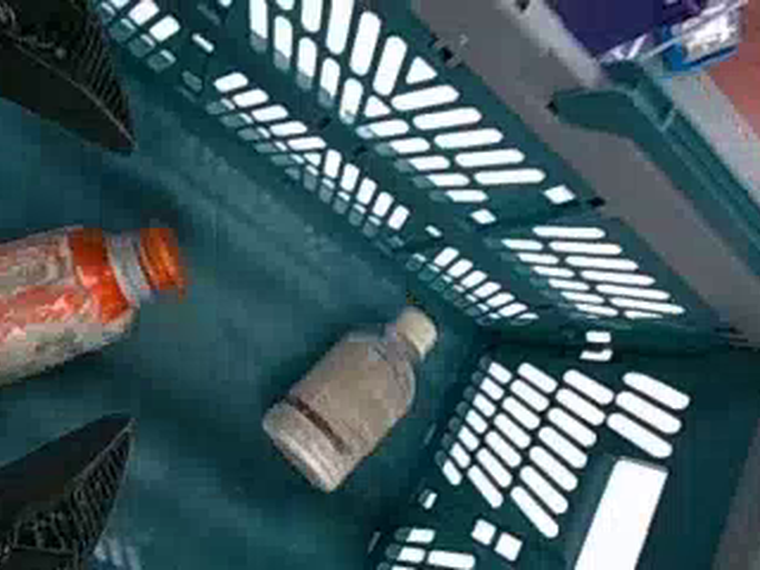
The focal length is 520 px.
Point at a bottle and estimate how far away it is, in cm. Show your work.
Location: (27, 305)
Opposite edges: (22, 241), (63, 362)
Apparent size = √((63 − 22)² + (362 − 241)²) = 128 px
Physical size ≈ 6.4 cm
Depth = focal length × physical size ÷ apparent size = 520 × 6.4 ÷ 128 = 26.0 cm
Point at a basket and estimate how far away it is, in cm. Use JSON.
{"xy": [635, 355], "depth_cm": 30.4}
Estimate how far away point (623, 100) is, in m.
0.168
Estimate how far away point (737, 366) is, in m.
0.248
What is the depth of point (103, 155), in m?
0.328
